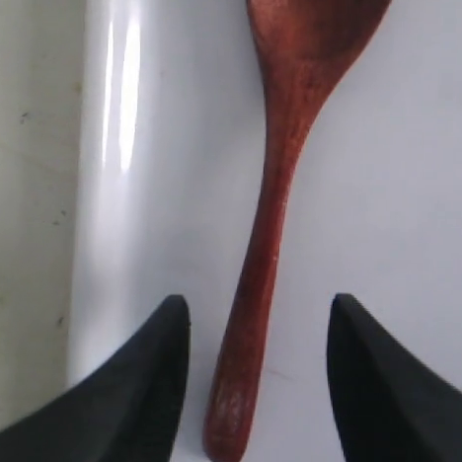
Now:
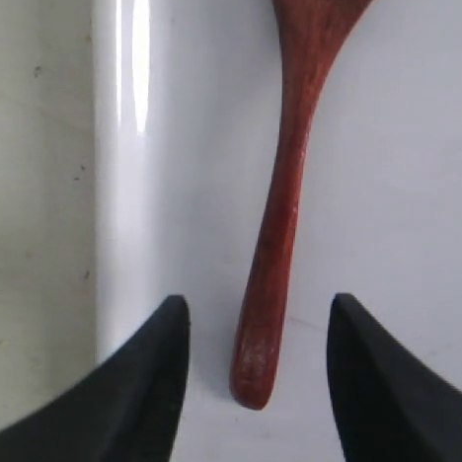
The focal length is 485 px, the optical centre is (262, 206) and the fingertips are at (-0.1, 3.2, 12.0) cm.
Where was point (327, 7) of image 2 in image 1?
[310, 68]
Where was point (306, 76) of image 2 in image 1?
[289, 131]
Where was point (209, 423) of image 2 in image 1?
out of view
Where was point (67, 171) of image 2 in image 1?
[47, 212]
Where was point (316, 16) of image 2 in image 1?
[299, 76]
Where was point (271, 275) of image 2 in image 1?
[249, 325]
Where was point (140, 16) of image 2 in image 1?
[131, 68]
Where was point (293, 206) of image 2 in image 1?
[274, 255]
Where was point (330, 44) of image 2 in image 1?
[312, 102]
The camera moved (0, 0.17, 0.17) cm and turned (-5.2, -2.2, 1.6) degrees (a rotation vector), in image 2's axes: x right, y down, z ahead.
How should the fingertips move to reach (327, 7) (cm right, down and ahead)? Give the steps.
Same point in image 1: (310, 68)
Lens distortion: small, but the shift is too small to rely on once the turn is undone
Depth by eye: about 13.0 cm
Right of the camera = (x - centre x) * depth / focal length = (327 - 262) * 13.0 / 485 = 1.7 cm
Down from the camera = (y - centre y) * depth / focal length = (7 - 206) * 13.0 / 485 = -5.3 cm
Offset = (right, down, depth) - fingertips = (1.7, -5.3, 13.0) - (-0.1, 3.2, 12.0) = (1.8, -8.5, 1.0) cm
Between the fingers? no
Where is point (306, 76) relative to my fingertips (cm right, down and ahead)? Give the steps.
Same point in image 1: (289, 131)
Lens distortion: small
Without the rotation = (289, 131) rotated by (5.2, 2.2, -1.6) degrees = (306, 84)
Disparity in y = 84 - 76 = 8 px, too small to triangulate
Depth by eye: about 13.6 cm
Right of the camera = (x - centre x) * depth / focal length = (306 - 262) * 13.6 / 485 = 1.2 cm
Down from the camera = (y - centre y) * depth / focal length = (76 - 206) * 13.6 / 485 = -3.6 cm
Offset = (right, down, depth) - fingertips = (1.2, -3.6, 13.6) - (-0.1, 3.2, 12.0) = (1.3, -6.8, 1.6) cm
Between the fingers? no
